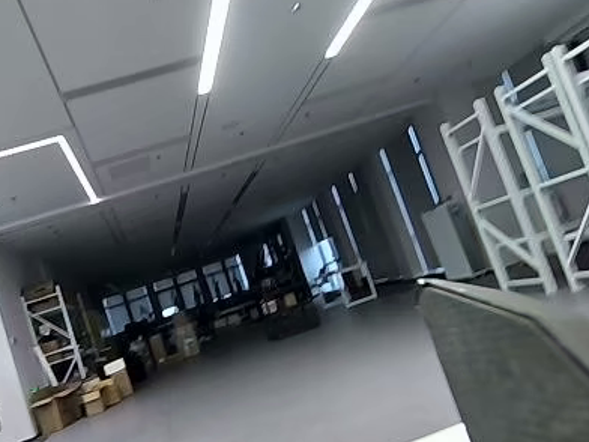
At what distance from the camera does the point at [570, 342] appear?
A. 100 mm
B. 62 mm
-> B.
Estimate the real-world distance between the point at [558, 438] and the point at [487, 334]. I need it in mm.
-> 17 mm
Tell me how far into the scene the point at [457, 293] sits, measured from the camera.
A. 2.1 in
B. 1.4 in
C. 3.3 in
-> C.
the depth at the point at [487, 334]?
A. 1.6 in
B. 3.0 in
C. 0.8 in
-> B.
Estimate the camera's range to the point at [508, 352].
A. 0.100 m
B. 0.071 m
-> B.
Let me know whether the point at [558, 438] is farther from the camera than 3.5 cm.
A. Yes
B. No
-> A.
